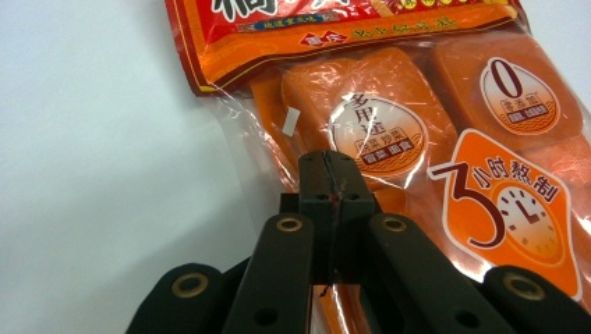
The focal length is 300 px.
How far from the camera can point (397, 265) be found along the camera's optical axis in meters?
0.06

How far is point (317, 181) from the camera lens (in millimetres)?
83

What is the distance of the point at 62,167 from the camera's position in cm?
11.1

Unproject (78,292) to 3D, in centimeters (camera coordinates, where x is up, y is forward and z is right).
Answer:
(-4.1, 9.7, -7.0)

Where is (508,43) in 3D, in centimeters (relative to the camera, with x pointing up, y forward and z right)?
(5.3, 12.8, 9.1)

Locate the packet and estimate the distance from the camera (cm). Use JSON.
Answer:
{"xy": [418, 125], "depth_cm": 10.0}

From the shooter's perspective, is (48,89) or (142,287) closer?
(142,287)

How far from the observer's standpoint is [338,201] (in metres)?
0.08

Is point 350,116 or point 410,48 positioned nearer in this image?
point 350,116

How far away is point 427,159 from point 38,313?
13.1 centimetres

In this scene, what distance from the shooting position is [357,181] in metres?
0.08

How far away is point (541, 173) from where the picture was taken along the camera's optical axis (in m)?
0.10

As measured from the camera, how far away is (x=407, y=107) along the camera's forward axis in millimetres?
103

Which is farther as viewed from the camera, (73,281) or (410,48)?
(410,48)

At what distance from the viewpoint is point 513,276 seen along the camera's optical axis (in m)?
0.06

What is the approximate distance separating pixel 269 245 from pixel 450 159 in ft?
0.22

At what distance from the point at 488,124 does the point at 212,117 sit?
0.10 metres

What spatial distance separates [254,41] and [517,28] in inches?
5.05
